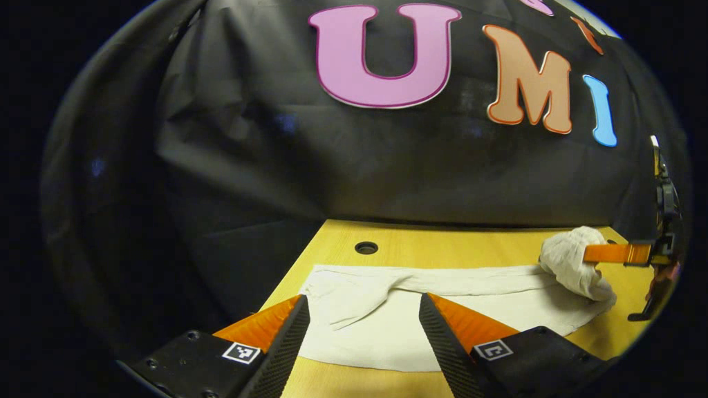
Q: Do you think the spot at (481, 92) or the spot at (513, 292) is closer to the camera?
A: the spot at (513, 292)
